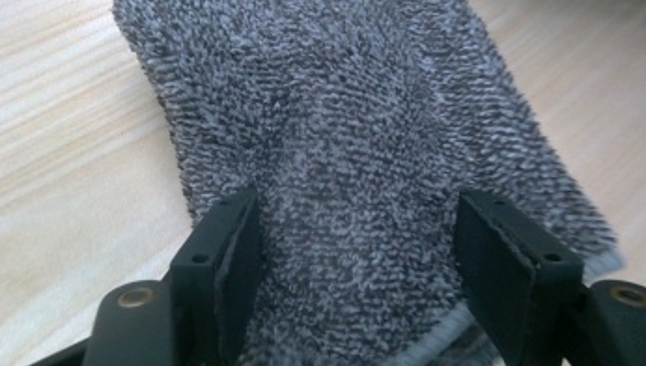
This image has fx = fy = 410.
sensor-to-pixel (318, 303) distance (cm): 8
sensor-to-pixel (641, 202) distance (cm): 14
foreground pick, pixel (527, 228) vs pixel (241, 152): pixel (527, 228)
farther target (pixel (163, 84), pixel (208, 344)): pixel (163, 84)
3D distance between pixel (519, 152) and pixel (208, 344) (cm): 8
